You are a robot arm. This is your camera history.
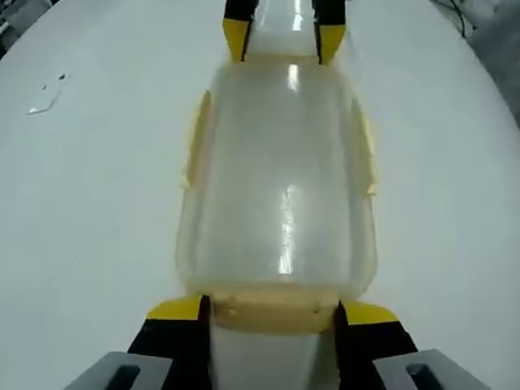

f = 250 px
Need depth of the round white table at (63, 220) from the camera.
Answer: about 0.146 metres
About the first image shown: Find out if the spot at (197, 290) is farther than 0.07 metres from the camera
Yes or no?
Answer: yes
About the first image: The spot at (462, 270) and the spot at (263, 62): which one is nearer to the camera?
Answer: the spot at (462, 270)
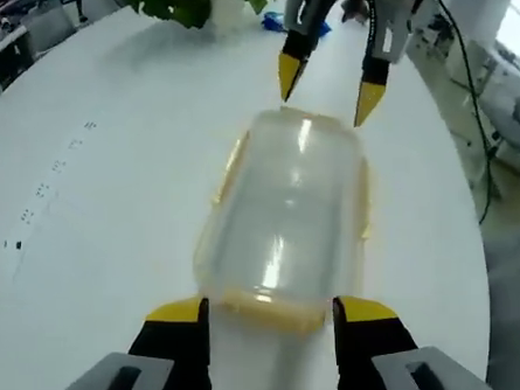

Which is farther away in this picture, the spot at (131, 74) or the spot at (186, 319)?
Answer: the spot at (131, 74)
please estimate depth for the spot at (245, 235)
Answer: about 0.233 metres
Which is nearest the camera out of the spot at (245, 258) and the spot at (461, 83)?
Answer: the spot at (245, 258)
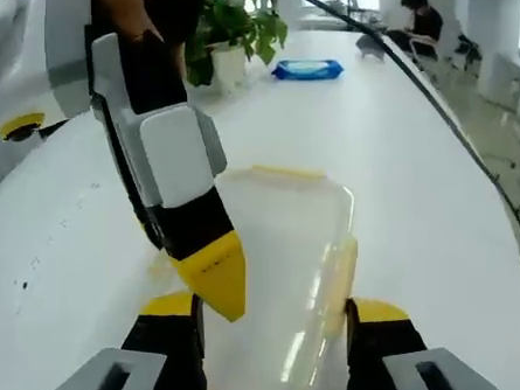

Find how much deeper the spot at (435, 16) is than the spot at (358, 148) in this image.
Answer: about 1.401 metres
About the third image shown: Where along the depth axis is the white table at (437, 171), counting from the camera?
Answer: about 0.272 metres
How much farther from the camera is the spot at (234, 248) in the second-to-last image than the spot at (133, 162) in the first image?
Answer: 0.063 metres
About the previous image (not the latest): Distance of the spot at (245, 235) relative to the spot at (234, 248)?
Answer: about 0.017 metres
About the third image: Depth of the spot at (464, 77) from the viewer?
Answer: about 2.558 metres
